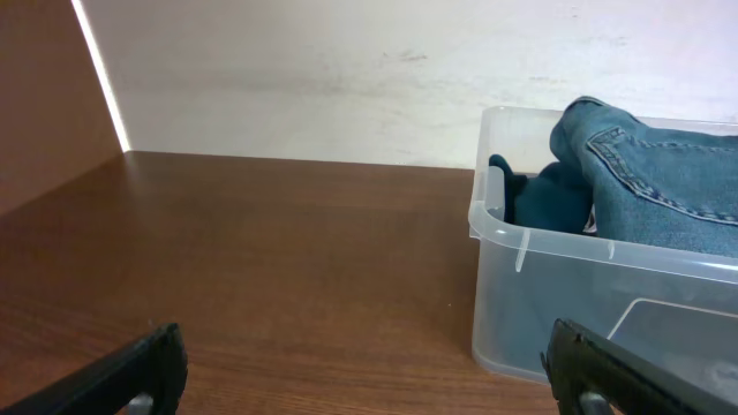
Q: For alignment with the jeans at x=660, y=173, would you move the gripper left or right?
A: Right!
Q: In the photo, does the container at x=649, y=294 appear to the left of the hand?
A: no
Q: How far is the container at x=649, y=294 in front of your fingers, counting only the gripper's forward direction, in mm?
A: 91 millimeters ahead.
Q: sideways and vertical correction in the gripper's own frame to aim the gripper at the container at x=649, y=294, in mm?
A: Go 154 millimeters to the right and 59 millimeters down.
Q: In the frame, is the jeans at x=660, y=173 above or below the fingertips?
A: In the frame, the jeans at x=660, y=173 is above the fingertips.
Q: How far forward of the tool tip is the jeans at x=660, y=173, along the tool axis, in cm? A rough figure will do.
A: Around 19 centimeters to go.
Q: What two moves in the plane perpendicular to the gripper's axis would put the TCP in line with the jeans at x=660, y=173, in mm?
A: The in-plane displacement from the gripper axis to the jeans at x=660, y=173 amounts to 213 millimeters to the right and 24 millimeters down.
